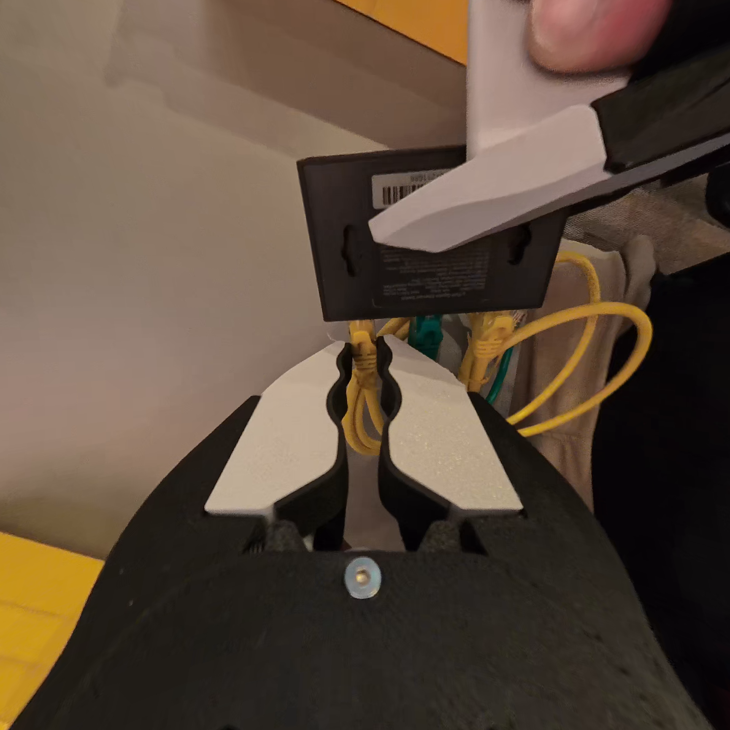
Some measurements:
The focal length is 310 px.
Is pixel 271,126 at less than 500 mm from the camera? Return JSON. -> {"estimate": true}
Is pixel 726,435 at less than 100 mm from the camera? Return JSON. -> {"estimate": false}
Is pixel 424,196 at less than 200 mm from the camera? Return JSON. -> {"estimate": true}
Is pixel 55,570 at less than 84 mm from the camera? Return JSON. -> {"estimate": false}
Is pixel 679,278 at less than 130 mm from the camera? Return JSON. -> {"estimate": false}
